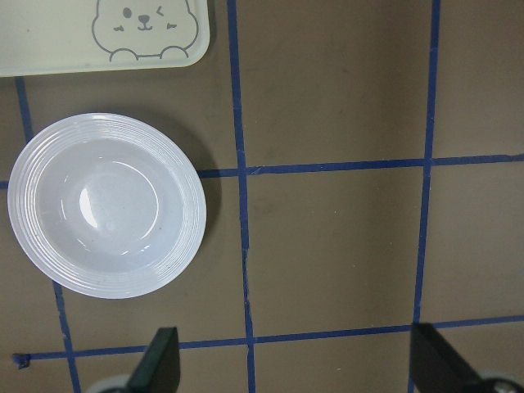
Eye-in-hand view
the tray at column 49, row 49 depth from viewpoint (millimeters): 418
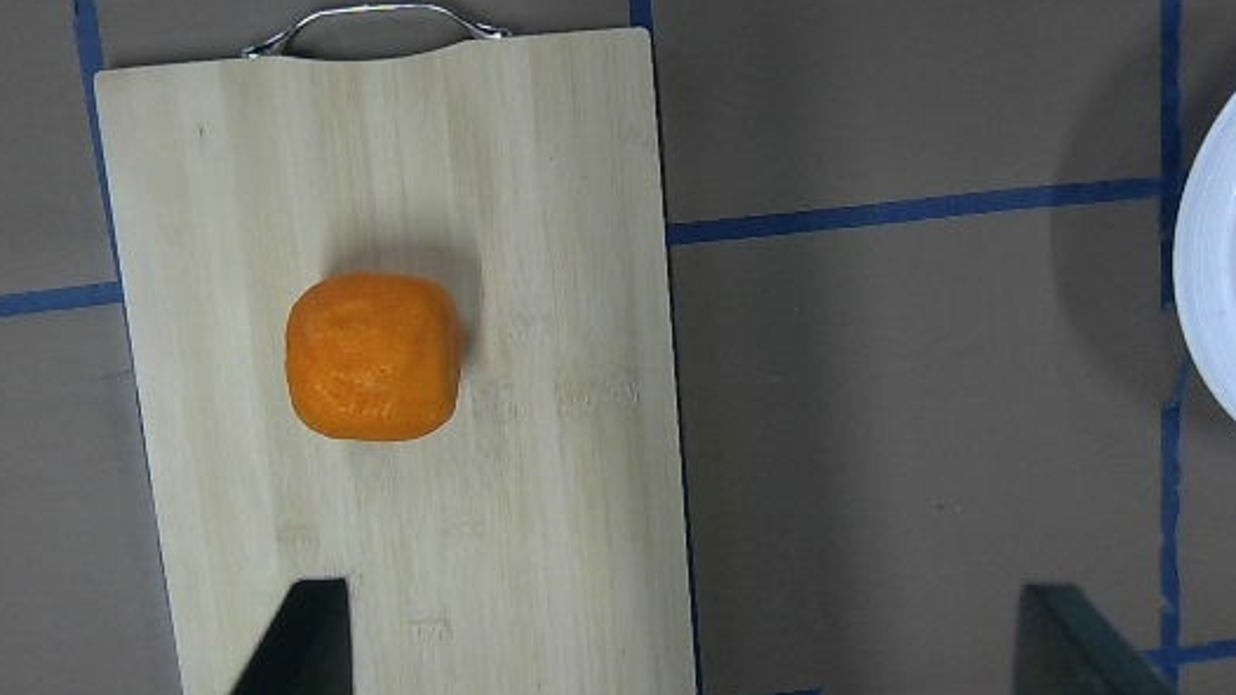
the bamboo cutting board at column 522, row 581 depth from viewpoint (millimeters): 505
